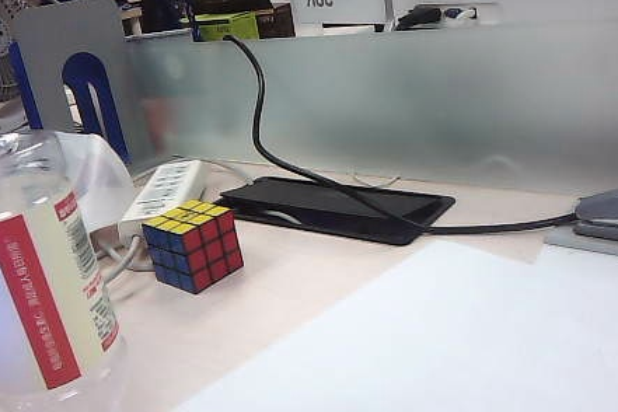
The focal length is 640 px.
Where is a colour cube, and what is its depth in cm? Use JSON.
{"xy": [192, 240], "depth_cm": 53.7}
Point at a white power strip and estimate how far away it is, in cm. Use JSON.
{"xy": [177, 181], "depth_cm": 71.4}
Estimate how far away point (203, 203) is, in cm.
58.3
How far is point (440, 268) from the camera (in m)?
0.524
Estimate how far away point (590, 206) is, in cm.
52.5
